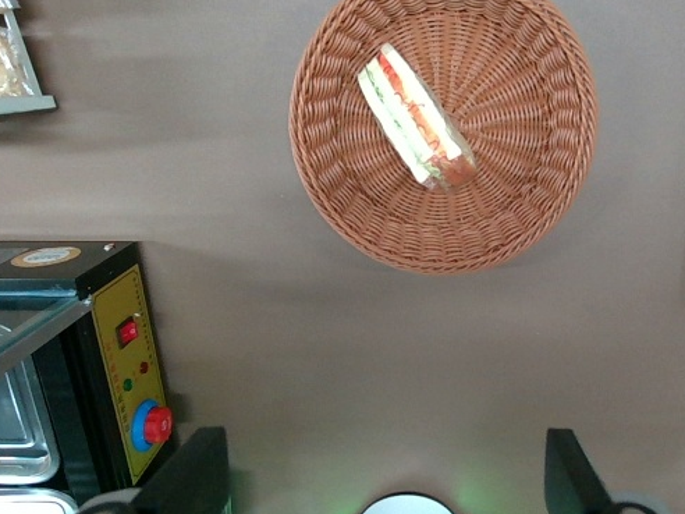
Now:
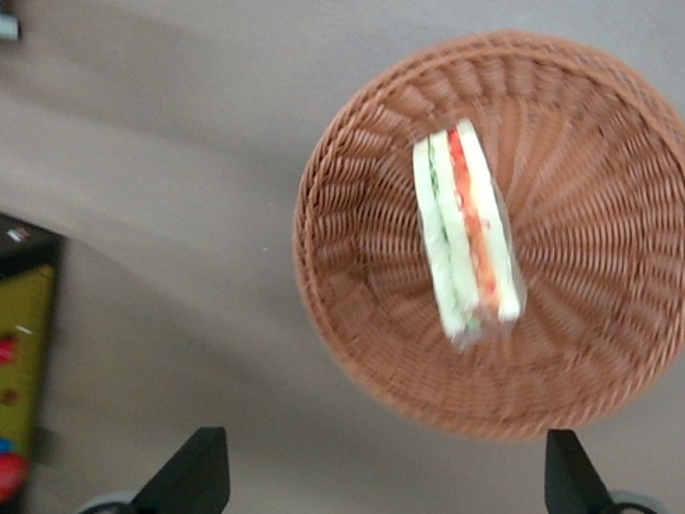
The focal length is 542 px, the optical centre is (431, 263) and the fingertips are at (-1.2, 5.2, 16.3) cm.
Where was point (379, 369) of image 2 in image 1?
[392, 248]
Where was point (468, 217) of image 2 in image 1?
[409, 106]
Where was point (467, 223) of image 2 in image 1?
[409, 110]
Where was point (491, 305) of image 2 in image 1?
[441, 153]
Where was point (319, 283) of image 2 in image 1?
[328, 198]
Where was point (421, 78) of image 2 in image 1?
[343, 25]
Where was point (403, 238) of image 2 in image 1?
[375, 148]
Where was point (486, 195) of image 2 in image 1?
[416, 87]
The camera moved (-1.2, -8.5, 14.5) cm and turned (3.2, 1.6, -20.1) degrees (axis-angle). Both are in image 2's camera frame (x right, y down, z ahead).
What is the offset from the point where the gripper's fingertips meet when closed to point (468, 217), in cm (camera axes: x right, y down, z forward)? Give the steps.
Same point in image 1: (409, 106)
Lens distortion: small
Without the rotation = (409, 106) rotated by (-3.2, -1.6, 20.1) degrees = (444, 137)
Disparity in y = 137 - 217 = -80 px
Pixels from centre = 137 - 263 = -126 px
Depth = (focal length × move down - pixels from centre × move ahead) / disparity = (542 × (-8.5) - (-126) × 14.5) / (-80) = (-4607 - (-1827)) / (-80) = -2780 / (-80) = 34.8 cm
Right of the camera = (x - centre x) × depth / focal length = (468 - 431) × 34.8 / 542 = 2.4 cm
Down from the camera = (y - centre y) × depth / focal length = (217 - 263) × 34.8 / 542 = -3.0 cm
Offset = (right, down, depth) - fingertips = (2.4, -3.0, 34.8) - (-1.2, 5.2, 16.3) = (3.6, -8.2, 18.5) cm
Would closing now pinch that exact spot? no
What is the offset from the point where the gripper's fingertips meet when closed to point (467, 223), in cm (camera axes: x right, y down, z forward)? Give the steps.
Same point in image 1: (409, 110)
Lens distortion: small
Without the rotation = (409, 110) rotated by (-3.2, -1.6, 20.1) degrees = (443, 141)
Disparity in y = 141 - 223 = -82 px
Pixels from centre = 141 - 263 = -122 px
Depth = (focal length × move down - pixels from centre × move ahead) / disparity = (542 × (-8.5) - (-122) × 14.5) / (-82) = (-4607 - (-1769)) / (-82) = -2838 / (-82) = 34.6 cm
Right of the camera = (x - centre x) × depth / focal length = (467 - 431) × 34.6 / 542 = 2.3 cm
Down from the camera = (y - centre y) × depth / focal length = (223 - 263) × 34.6 / 542 = -2.6 cm
Offset = (right, down, depth) - fingertips = (2.3, -2.6, 34.6) - (-1.2, 5.2, 16.3) = (3.5, -7.8, 18.3) cm
Would closing now pinch that exact spot? no
